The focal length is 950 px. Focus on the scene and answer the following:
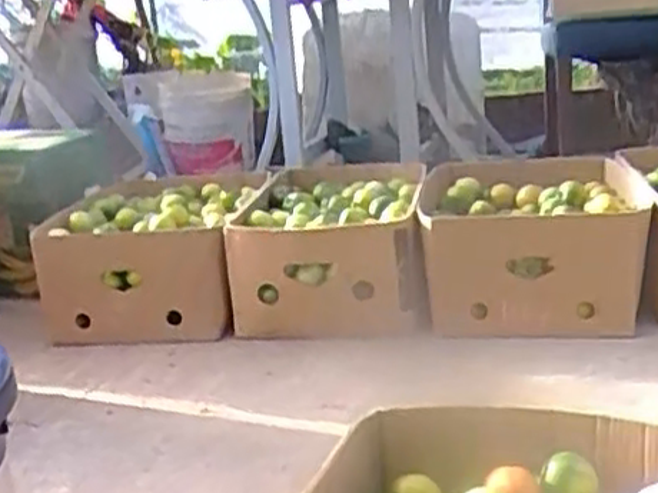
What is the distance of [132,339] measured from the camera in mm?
1706

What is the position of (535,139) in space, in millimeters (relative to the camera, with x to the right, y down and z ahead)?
(589, -305, 2707)

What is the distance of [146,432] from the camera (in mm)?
1391

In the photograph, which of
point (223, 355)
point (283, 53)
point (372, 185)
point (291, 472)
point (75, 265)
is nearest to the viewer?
point (291, 472)

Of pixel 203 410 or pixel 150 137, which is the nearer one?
pixel 203 410

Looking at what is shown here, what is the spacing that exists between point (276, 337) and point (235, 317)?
0.088m

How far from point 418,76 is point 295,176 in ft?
2.158

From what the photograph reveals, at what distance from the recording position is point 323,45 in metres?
2.825

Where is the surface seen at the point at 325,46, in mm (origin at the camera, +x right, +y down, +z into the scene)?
(-11, -593, 2818)

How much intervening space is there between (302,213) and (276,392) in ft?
1.619

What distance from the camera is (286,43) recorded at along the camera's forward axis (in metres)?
2.707

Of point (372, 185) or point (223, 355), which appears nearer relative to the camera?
point (223, 355)

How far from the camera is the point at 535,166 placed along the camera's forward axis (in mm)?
1919

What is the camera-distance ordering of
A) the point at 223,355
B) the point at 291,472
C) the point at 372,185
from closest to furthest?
the point at 291,472
the point at 223,355
the point at 372,185

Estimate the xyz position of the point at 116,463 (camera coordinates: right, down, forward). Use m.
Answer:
(-0.288, 0.294, 1.288)

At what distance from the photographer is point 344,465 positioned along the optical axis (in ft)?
2.721

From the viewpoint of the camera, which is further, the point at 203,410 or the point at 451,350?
the point at 451,350

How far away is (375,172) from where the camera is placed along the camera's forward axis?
2019 millimetres

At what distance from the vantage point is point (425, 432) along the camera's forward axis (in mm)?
1023

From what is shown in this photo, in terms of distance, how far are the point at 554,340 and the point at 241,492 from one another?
0.689 meters

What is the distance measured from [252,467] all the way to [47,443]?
32.2 centimetres

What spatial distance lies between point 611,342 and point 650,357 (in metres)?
0.085

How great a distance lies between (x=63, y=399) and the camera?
1.512 metres
